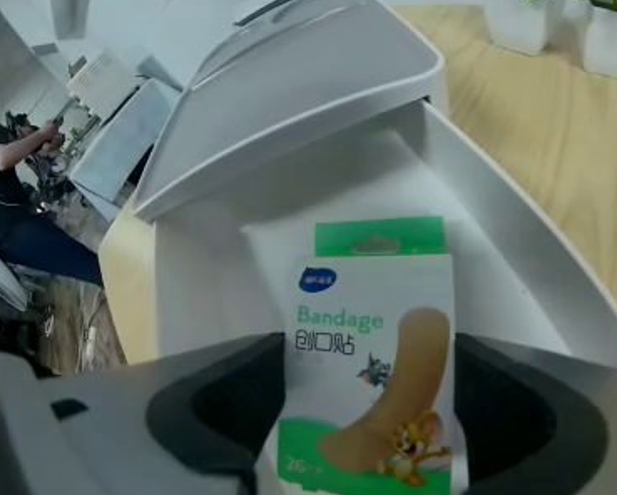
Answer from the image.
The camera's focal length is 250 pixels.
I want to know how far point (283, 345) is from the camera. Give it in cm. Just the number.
9.8

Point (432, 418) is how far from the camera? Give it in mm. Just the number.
74

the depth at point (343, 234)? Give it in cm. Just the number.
10.6

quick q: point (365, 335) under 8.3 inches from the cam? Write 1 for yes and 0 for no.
1

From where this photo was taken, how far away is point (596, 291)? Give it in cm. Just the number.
4.5

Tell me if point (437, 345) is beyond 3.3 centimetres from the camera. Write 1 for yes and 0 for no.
1

